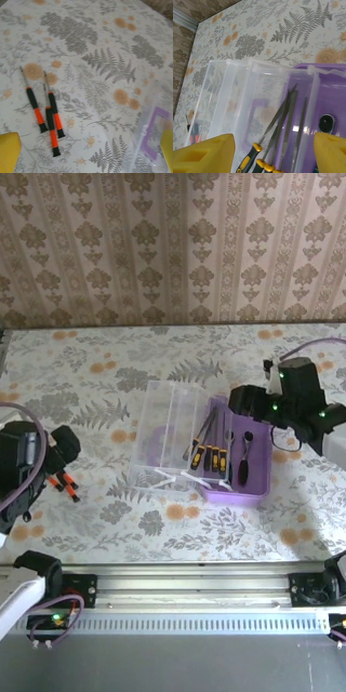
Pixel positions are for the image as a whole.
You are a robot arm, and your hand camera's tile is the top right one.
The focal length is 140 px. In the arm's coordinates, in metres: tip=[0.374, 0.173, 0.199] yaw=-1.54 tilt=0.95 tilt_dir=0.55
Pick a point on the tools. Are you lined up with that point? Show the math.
Tools: at (281, 119)
Going straight down, the gripper lands at: (336, 137)
Error right in the picture ≈ -0.055 m
Error up in the picture ≈ 0.027 m
Picture right, in the arm's axes = (cos(yaw), sin(yaw)) = (cos(-1.54), sin(-1.54)) = (0.031, -1.000)
Picture up, in the arm's axes = (-sin(yaw), cos(yaw)) = (1.000, 0.031)
Move = error right * picture right + error up * picture up = -0.055 * (0.031, -1.000) + 0.027 * (1.000, 0.031) = (0.025, 0.056) m
Target = tip + move = (0.374, 0.173) + (0.025, 0.056) = (0.399, 0.229) m
Distance to move = sqrt(0.025^2 + 0.056^2) = 0.061 m
Lined up (within 0.02 m)? 0.061 >= 0.02, so no
